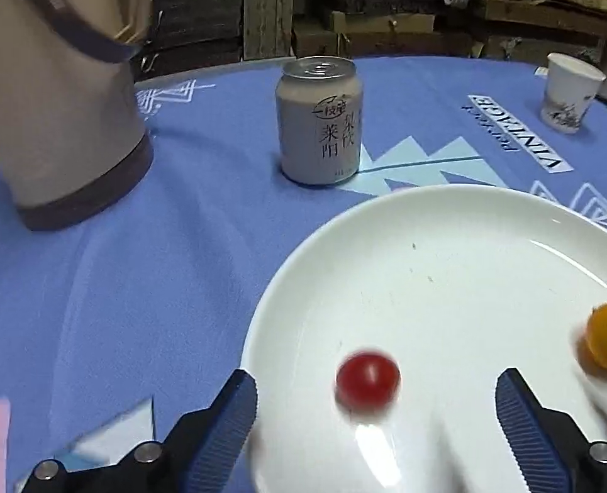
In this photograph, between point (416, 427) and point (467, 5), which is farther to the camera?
point (467, 5)

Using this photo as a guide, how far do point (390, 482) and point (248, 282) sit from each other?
141mm

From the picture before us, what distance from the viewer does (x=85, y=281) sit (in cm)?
24.8

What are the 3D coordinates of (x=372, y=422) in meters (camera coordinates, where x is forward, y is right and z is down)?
(0.159, 0.029, 0.079)

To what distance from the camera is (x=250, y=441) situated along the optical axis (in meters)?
0.130

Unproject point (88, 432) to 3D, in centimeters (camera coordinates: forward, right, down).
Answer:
(16.9, -12.2, 9.5)

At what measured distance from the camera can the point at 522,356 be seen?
17.4 centimetres

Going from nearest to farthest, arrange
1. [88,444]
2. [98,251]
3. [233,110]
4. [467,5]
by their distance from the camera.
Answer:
1. [88,444]
2. [98,251]
3. [233,110]
4. [467,5]

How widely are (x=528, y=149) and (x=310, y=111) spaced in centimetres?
23.5

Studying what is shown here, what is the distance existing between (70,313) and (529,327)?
0.291 meters

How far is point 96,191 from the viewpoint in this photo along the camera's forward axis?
298mm

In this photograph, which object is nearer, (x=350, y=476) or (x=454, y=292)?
(x=350, y=476)

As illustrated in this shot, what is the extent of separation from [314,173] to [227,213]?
7.2 cm

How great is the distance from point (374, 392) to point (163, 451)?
0.098 m

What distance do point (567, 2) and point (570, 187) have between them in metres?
1.256

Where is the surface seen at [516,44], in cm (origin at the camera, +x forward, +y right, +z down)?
(108.5, 71.3, -74.3)

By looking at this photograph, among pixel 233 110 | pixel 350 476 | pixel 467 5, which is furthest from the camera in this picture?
pixel 467 5

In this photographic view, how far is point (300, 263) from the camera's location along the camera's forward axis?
0.194 m

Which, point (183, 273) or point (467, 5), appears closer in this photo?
point (183, 273)

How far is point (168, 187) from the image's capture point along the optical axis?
317 millimetres

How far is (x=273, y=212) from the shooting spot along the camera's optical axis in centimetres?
28.1

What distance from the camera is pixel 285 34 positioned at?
3.777ft

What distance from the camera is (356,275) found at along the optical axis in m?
0.211
